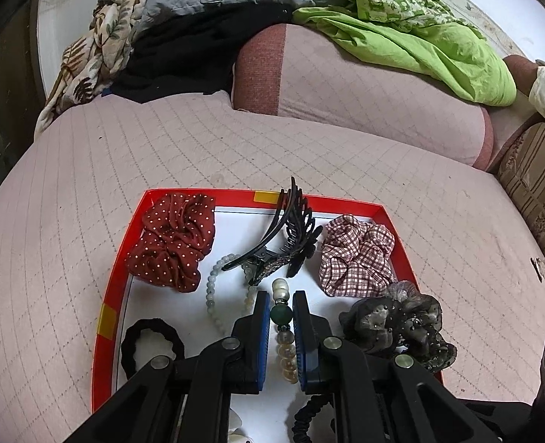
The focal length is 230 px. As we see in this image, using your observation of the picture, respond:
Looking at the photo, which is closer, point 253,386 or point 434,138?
point 253,386

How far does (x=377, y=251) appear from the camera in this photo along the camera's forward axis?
0.195m

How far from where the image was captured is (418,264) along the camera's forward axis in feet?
0.774

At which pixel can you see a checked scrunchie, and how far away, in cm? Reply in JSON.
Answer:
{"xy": [355, 257], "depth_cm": 19.8}

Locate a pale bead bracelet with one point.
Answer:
[211,288]

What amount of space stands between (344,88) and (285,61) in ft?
0.444

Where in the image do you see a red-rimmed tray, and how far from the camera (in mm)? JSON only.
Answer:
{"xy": [110, 291], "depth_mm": 140}

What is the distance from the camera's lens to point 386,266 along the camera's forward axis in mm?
182

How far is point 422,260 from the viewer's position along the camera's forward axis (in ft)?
0.789

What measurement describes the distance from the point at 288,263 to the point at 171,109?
38.3cm

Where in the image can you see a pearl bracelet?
(286,357)

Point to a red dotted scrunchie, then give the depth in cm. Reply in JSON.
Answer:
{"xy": [171, 242], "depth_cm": 17.5}

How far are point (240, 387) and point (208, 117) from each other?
0.426m

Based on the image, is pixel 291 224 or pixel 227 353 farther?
pixel 291 224

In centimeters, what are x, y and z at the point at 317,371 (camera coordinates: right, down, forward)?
(1.4, 4.9, 6.4)

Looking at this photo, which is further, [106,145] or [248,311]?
[106,145]

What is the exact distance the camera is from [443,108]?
422 millimetres

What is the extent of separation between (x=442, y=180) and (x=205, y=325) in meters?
0.488

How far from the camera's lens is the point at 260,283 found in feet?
0.617

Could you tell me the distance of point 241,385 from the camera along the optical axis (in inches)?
2.38

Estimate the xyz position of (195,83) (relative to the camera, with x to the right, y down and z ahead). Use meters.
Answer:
(-0.179, -0.320, 0.444)

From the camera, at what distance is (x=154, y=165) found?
0.935 feet
